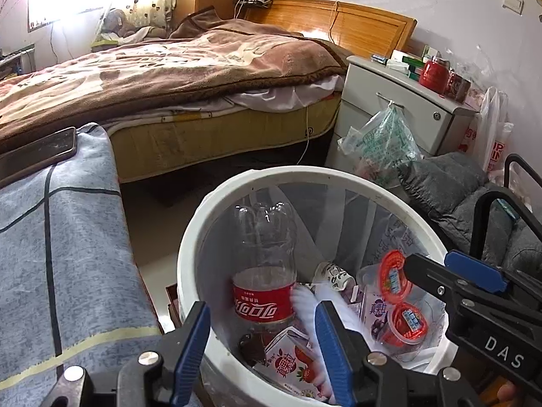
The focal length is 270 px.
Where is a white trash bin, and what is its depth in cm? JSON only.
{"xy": [349, 219], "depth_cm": 29.2}
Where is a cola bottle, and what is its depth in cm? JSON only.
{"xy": [264, 280], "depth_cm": 22.6}
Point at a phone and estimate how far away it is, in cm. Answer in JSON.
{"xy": [59, 145], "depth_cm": 26.2}
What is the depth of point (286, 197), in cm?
27.7
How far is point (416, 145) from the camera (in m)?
0.609
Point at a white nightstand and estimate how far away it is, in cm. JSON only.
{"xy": [437, 122], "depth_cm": 53.6}
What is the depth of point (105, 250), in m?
0.179
